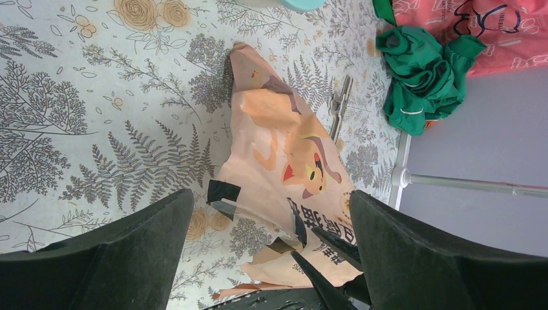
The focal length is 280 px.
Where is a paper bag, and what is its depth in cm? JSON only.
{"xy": [282, 171], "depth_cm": 29.5}
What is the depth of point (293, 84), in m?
0.439
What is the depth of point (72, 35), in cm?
23.5
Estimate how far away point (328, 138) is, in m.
0.388
